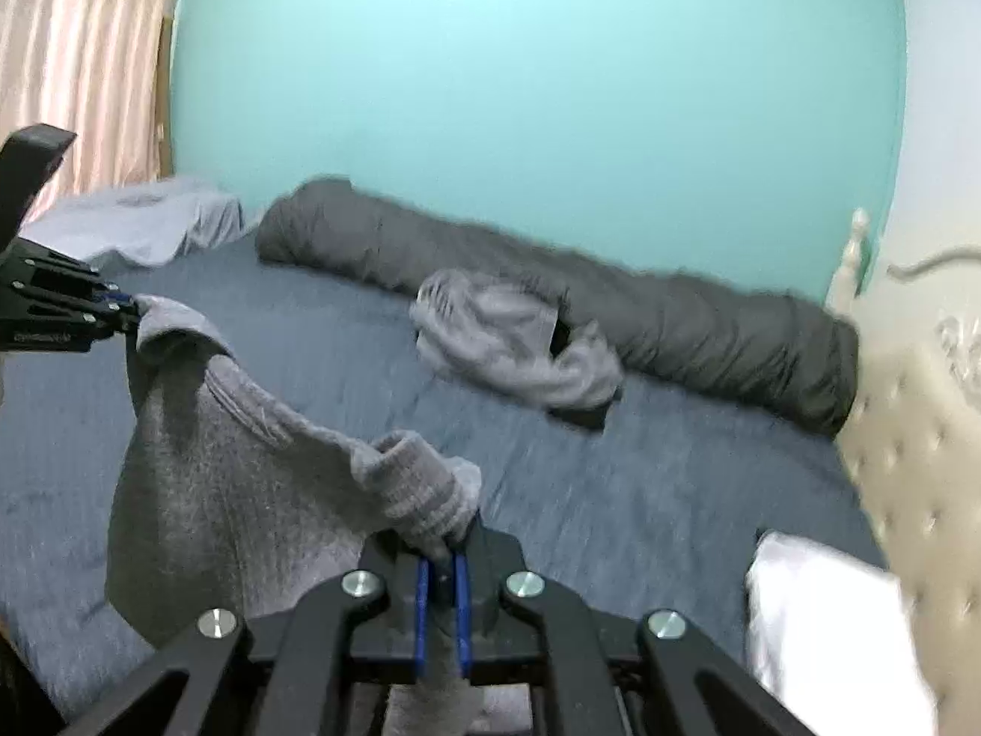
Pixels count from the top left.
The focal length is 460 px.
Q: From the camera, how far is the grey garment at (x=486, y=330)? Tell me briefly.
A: Somewhere near 0.935 m.
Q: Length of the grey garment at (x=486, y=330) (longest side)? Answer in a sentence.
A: I'd say 0.464 m.
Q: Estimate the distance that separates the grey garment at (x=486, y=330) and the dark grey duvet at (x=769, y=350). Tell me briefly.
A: About 0.649 m.
